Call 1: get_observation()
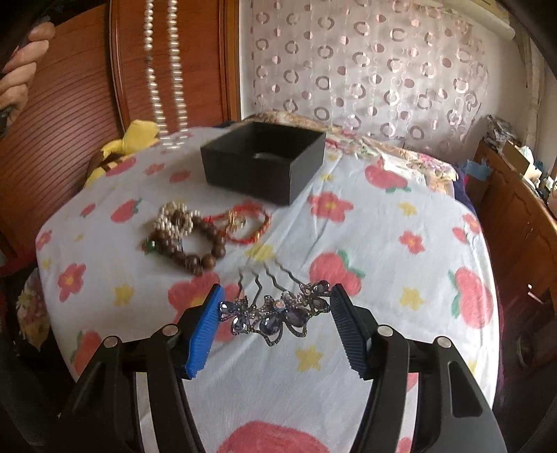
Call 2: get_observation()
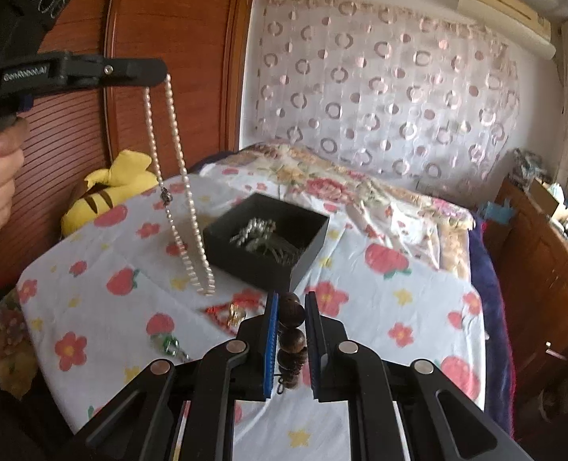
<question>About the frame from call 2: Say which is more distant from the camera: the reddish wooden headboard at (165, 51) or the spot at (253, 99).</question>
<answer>spot at (253, 99)</answer>
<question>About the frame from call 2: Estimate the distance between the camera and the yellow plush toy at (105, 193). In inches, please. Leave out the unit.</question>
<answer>24.0</answer>
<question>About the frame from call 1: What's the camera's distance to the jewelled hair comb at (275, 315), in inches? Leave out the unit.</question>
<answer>4.4</answer>
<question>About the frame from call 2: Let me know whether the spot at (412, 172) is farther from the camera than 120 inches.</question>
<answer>no</answer>
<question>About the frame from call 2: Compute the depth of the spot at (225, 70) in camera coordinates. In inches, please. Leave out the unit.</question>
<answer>42.7</answer>
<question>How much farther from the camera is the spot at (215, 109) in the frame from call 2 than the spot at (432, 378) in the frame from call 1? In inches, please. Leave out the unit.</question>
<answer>44.5</answer>
